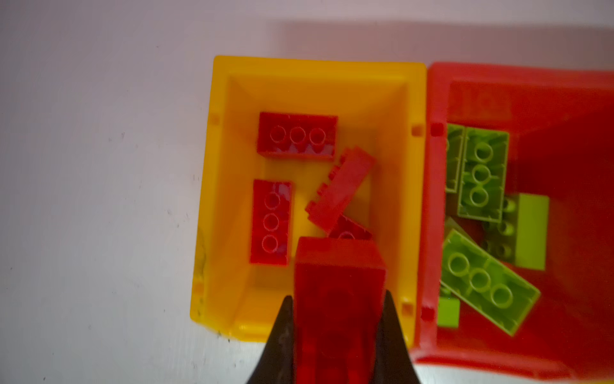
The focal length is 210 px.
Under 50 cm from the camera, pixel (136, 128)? yes
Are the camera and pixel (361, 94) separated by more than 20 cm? no
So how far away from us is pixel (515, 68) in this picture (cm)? 11.3 cm
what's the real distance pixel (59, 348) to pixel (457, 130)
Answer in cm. 40.6 cm
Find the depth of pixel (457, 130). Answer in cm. 16.5 cm
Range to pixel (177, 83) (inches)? 8.3 in
